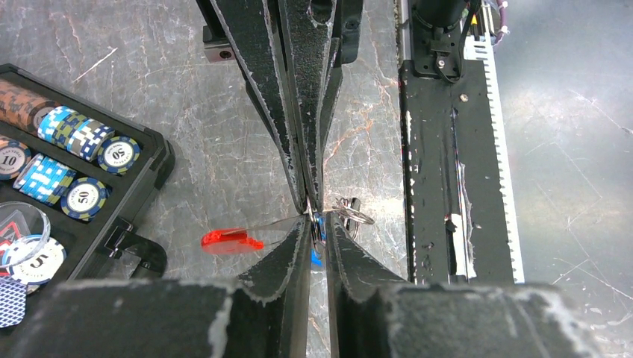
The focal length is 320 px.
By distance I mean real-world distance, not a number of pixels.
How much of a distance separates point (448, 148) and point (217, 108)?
291mm

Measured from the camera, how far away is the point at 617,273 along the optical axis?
0.371m

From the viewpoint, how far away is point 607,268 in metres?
0.372

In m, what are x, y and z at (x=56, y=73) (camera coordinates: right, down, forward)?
(-0.330, -0.133, 0.397)

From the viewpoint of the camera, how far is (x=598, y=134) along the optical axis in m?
0.422

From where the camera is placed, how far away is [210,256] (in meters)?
0.349

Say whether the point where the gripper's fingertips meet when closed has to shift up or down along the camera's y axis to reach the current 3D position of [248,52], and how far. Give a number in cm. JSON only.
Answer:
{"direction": "up", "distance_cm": 6.4}

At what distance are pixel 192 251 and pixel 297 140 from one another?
0.273m

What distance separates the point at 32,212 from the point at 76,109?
11.0 cm

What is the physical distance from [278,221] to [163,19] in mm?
316

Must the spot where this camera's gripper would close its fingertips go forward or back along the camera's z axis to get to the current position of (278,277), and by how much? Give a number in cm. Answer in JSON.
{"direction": "back", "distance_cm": 7.0}

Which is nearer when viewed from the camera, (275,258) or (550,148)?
(275,258)

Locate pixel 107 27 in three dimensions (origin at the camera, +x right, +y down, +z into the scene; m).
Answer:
(-0.282, -0.200, 0.420)

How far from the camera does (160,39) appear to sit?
16.56 inches

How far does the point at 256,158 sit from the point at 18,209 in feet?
0.738

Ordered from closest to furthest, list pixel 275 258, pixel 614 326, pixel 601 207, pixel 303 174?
pixel 275 258 < pixel 303 174 < pixel 614 326 < pixel 601 207

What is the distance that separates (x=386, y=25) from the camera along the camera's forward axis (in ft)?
1.485

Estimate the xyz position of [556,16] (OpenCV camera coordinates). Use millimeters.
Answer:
(349, -244, 476)

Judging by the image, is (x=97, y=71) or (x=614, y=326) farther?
(x=97, y=71)

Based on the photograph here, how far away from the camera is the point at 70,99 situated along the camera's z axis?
1.097 feet

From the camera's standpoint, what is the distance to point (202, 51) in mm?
419

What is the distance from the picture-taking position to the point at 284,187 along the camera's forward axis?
0.376m

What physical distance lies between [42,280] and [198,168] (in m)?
0.172

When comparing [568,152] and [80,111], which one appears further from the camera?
[568,152]

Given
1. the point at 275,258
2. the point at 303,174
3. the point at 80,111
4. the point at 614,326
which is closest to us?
the point at 275,258

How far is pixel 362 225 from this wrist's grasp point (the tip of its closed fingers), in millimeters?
230

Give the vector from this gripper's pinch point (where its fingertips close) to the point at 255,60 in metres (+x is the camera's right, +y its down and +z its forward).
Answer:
(-0.022, -0.061, -0.035)
